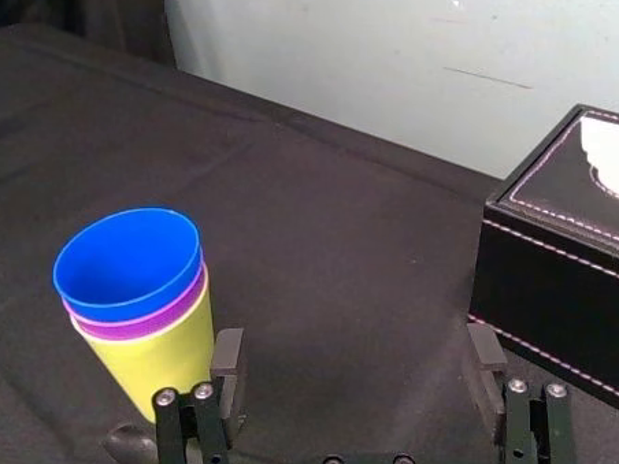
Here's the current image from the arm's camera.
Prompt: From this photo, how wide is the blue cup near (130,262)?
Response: 0.062 metres.

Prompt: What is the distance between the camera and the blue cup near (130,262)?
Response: 0.274 metres.

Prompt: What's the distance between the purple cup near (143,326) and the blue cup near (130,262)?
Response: 0.059 metres.

